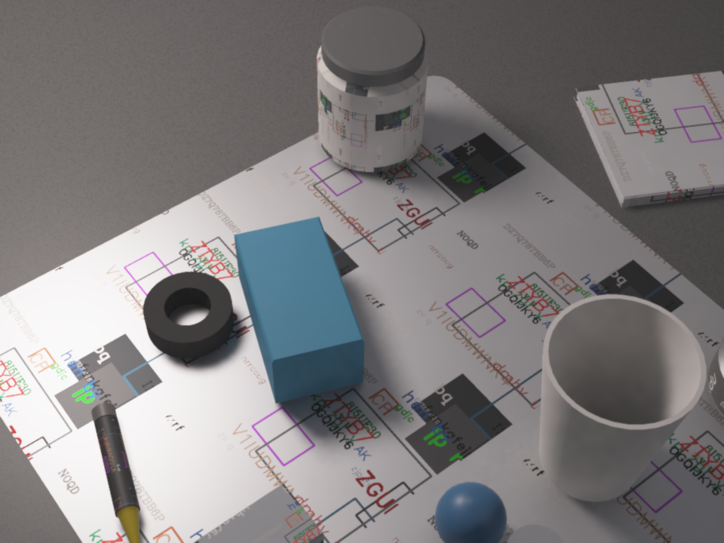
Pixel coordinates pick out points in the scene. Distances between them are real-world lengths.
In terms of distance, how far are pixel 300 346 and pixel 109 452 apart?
13.6 centimetres

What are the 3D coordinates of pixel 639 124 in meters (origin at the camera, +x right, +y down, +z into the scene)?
(0.223, -0.118, 0.883)

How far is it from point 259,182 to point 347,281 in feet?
0.388

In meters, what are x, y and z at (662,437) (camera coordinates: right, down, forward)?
(0.168, 0.093, 0.613)

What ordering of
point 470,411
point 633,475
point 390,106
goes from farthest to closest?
point 390,106 > point 470,411 > point 633,475

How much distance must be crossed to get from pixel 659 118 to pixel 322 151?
0.273m

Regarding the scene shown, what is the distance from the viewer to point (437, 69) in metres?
0.937

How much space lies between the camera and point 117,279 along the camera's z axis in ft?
2.594

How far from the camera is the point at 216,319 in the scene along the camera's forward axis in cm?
74.7

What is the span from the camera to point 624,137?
873mm

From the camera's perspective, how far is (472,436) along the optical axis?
2.346ft

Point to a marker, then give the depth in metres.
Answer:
(117, 469), 0.679 metres

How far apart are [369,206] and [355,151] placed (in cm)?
4.3

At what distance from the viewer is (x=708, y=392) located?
0.739m

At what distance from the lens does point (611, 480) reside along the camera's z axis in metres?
0.655

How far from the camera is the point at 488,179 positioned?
85.8 centimetres

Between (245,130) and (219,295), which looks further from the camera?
(245,130)

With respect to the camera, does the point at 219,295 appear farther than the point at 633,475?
Yes

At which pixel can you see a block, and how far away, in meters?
(299, 309), 0.714 meters
